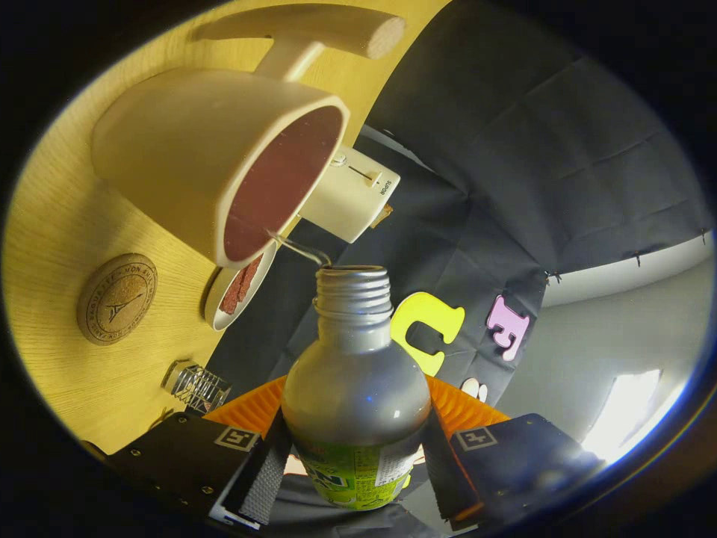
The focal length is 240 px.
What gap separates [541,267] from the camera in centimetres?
105.2

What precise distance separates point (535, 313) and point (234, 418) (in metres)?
1.345

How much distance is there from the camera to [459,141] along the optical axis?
69.2cm

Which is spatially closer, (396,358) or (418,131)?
(396,358)

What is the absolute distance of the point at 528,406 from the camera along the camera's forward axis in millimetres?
1148

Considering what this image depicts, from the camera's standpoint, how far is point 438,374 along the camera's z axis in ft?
2.487

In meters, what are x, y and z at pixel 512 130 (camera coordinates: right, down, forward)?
(0.499, -0.522, 0.546)

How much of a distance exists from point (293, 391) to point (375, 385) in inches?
1.36

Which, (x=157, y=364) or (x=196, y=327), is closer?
(x=157, y=364)

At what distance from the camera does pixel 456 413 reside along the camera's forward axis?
81 mm

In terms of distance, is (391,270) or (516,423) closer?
(516,423)

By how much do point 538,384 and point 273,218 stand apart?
6.647 feet

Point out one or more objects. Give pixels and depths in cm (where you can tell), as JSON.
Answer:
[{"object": "round cork coaster", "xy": [116, 299]}, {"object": "silver bottle", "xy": [355, 373], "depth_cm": 7.9}, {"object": "cream cup", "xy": [192, 149]}, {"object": "wooden handle", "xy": [319, 30]}, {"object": "wooden table", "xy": [57, 216]}, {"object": "thin clear stream", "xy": [299, 248]}]

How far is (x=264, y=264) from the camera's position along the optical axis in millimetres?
419

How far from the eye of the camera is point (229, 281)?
26.6 centimetres

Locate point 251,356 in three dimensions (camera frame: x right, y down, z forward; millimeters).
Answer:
(-288, 266, 575)

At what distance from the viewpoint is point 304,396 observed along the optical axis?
80mm

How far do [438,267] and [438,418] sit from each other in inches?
30.34
